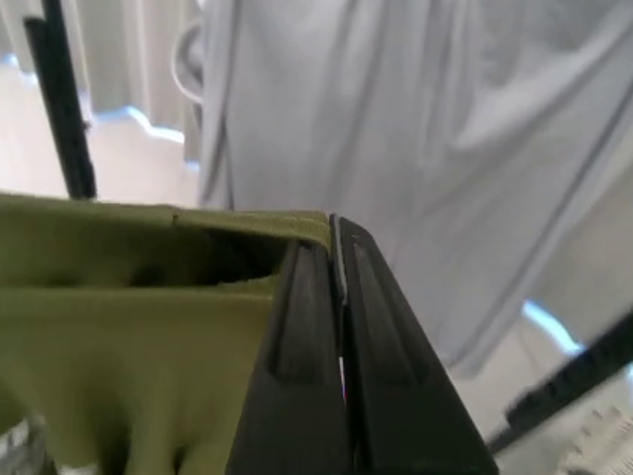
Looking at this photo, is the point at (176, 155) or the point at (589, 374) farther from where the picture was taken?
point at (176, 155)
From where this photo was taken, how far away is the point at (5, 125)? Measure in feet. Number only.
4.9
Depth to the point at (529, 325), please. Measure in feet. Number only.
4.5
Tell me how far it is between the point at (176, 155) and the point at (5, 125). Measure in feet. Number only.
1.8
